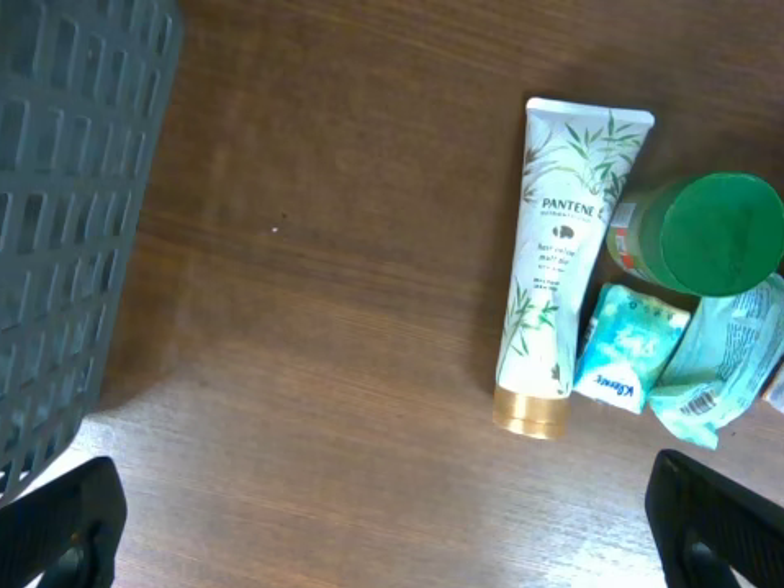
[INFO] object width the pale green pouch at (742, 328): 5.6 cm
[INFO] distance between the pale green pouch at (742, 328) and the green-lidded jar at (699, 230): 9.7 cm
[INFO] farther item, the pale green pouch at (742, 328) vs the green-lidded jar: the pale green pouch
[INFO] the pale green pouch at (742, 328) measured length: 11.9 cm
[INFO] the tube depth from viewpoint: 32.6 cm
